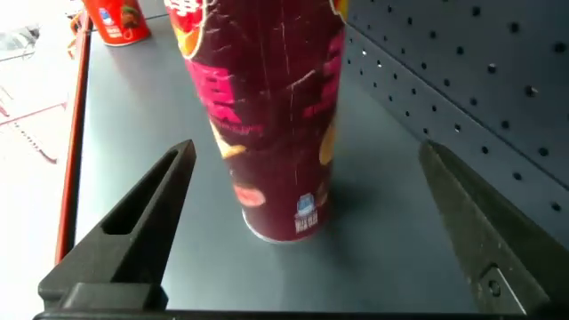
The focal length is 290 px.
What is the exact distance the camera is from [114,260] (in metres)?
0.070

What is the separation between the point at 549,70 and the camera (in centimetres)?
15.6

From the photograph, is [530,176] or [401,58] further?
[401,58]

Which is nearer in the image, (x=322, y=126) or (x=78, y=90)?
(x=322, y=126)

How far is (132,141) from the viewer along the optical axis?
0.893 ft

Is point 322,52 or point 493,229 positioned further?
point 322,52

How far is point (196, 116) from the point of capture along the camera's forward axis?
296 millimetres

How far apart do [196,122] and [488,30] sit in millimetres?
243

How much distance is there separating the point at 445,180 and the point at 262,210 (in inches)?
4.04

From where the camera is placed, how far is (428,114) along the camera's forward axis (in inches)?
9.78

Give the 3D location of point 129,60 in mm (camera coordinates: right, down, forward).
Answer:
(-198, -127, 369)

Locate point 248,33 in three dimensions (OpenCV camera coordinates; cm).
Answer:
(-1.2, -4.0, 9.2)

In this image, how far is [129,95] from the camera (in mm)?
320

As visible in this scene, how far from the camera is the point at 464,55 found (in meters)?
0.201

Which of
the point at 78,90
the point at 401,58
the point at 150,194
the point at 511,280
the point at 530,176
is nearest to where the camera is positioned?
the point at 511,280

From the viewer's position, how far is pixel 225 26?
0.090m

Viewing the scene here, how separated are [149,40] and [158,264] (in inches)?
15.77

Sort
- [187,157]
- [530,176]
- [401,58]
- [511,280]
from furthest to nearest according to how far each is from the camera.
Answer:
[401,58] → [530,176] → [187,157] → [511,280]

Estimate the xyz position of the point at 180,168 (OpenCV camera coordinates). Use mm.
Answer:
(-40, 3, 111)

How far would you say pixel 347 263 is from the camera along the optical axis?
0.641 feet

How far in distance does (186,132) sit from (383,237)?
197 mm

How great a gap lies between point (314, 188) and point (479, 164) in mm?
137

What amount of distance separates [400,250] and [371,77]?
182 mm
